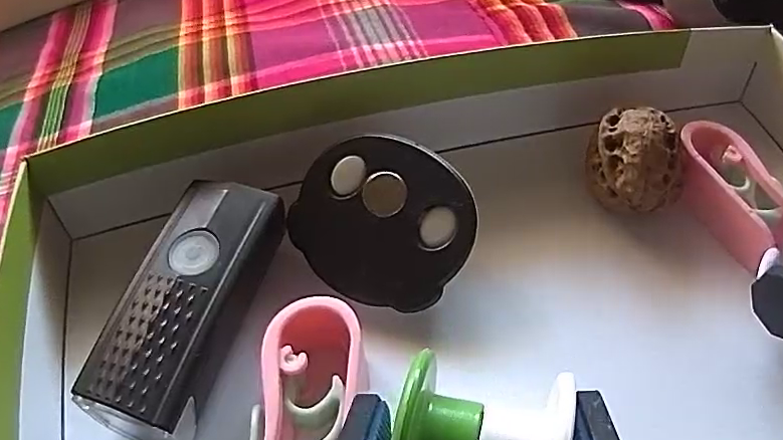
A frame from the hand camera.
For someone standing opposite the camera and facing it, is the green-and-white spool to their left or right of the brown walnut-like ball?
right
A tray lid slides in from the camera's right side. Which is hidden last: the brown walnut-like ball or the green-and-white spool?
the green-and-white spool
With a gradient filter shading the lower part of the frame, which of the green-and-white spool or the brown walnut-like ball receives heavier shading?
the green-and-white spool
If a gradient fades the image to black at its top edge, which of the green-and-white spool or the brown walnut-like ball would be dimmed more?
the brown walnut-like ball
